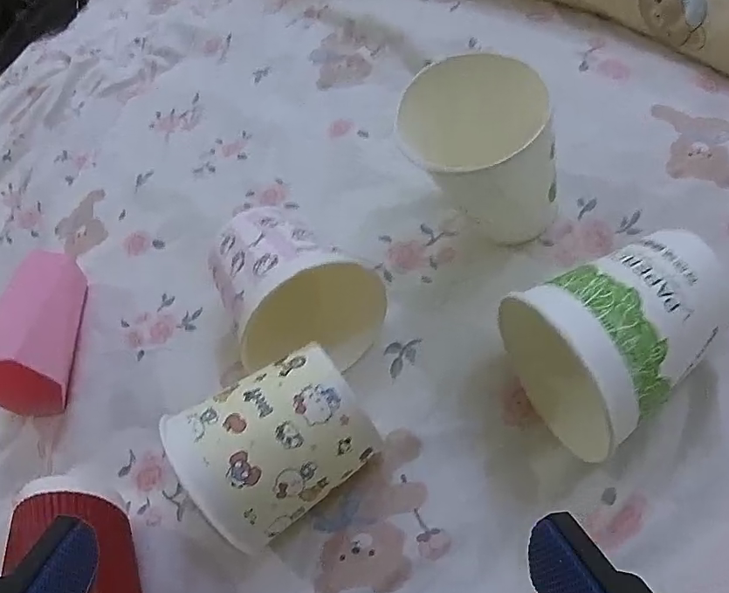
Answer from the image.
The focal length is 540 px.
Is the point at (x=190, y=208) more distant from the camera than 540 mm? no
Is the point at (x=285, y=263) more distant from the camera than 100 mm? yes
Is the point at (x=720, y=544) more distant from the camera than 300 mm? no
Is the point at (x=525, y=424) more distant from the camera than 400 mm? no
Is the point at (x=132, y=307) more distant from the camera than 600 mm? no
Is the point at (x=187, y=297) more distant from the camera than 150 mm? yes
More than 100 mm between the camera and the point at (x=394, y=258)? yes
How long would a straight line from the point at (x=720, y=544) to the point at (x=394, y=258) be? approximately 210 mm
